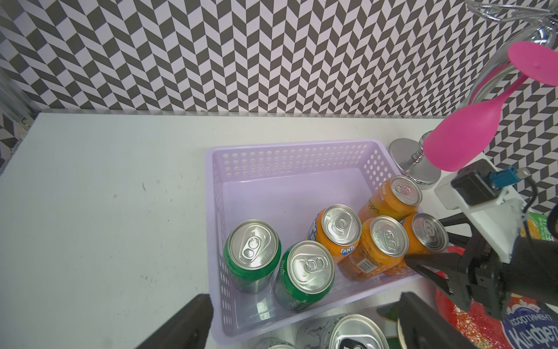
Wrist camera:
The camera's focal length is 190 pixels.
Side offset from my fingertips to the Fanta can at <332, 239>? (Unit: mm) 47 right
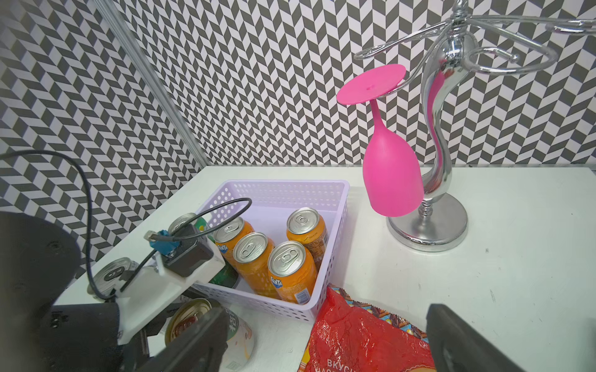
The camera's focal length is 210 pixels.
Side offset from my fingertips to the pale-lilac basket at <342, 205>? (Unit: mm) 54 right
